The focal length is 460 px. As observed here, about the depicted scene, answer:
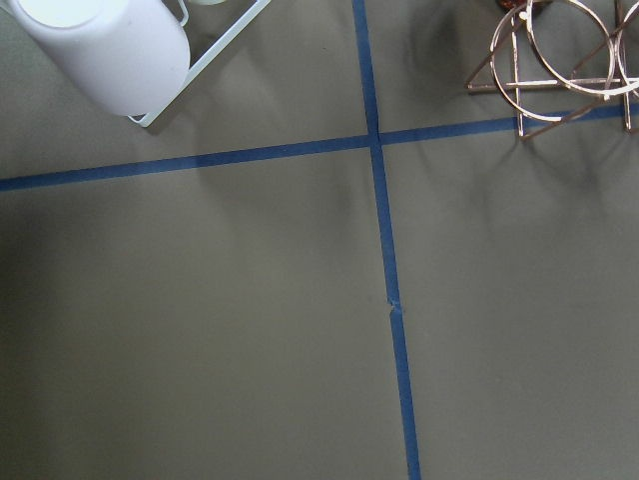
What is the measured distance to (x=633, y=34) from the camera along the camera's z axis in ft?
1.239

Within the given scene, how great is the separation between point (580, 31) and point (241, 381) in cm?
39.6

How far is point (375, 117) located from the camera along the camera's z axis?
1.234ft

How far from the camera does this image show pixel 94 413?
0.376 metres

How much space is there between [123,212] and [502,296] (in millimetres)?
314

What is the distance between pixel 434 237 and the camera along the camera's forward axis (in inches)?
14.79

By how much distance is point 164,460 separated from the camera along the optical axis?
0.376 meters

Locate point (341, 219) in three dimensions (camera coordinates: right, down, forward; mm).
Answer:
(18, -19, 376)

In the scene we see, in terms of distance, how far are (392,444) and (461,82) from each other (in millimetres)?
298

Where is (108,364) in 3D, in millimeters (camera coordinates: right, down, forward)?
(-171, 99, 376)

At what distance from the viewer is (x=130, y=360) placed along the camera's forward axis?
14.81 inches

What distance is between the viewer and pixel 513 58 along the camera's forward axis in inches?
14.80

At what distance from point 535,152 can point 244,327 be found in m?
0.275

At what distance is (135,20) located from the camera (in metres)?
0.227

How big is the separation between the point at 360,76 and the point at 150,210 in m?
0.202

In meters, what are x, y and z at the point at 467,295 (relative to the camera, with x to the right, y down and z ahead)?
(0.119, 0.043, 0.375)

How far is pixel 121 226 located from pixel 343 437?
248mm

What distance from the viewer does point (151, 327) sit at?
37.6 centimetres
